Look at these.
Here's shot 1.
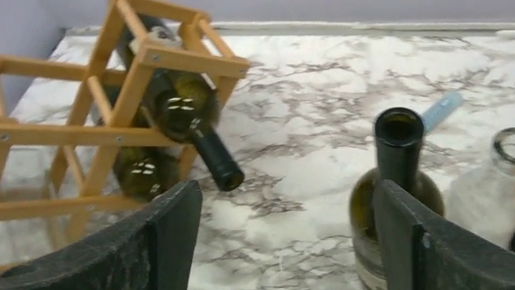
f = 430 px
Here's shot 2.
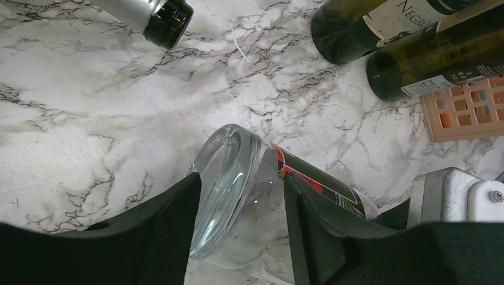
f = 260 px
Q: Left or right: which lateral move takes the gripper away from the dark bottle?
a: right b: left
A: a
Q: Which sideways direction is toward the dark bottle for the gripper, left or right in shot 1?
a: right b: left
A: b
